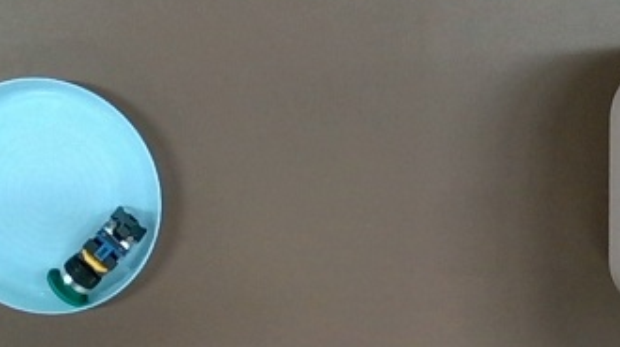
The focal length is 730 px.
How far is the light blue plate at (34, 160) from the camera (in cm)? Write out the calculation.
True size ≈ 18.3 cm
Edges: (43, 79), (43, 312)
Apparent size = 312 − 79 = 233 px
Depth = focal length × true size / apparent size = 730 × 18.3 / 233 = 57.3 cm
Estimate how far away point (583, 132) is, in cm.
54.3
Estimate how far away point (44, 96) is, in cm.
55.8
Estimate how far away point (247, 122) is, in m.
0.556
